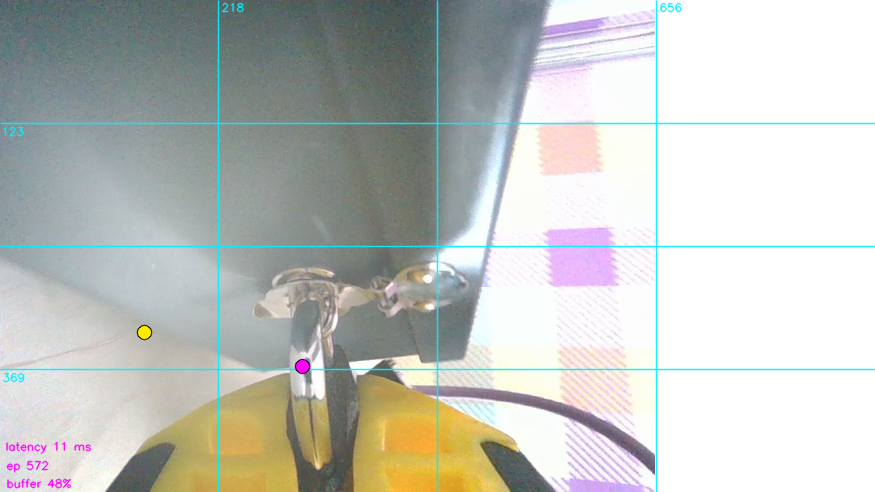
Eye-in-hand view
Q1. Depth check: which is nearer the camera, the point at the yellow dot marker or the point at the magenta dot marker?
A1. The point at the magenta dot marker.

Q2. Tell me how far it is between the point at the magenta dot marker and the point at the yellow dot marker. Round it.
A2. 3 inches.

